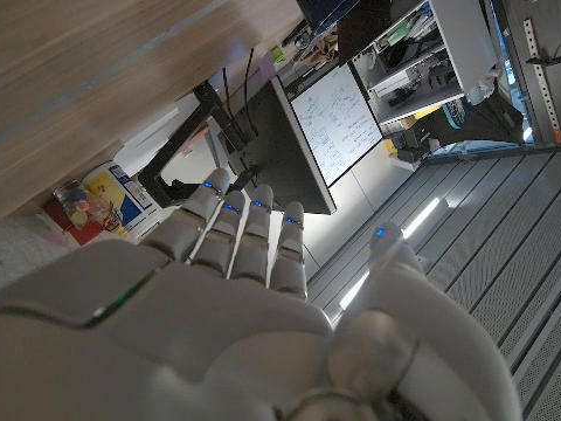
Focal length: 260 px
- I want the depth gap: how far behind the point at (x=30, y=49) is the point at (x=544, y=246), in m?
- Approx. 1.20 m
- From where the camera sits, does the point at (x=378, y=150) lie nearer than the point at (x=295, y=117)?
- No
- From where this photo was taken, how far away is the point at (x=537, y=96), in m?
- Approx. 1.84 m
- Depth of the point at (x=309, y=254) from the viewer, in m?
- Approx. 2.67 m
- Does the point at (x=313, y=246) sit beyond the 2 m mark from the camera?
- Yes
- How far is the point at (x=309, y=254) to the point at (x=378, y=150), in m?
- Approx. 1.35 m
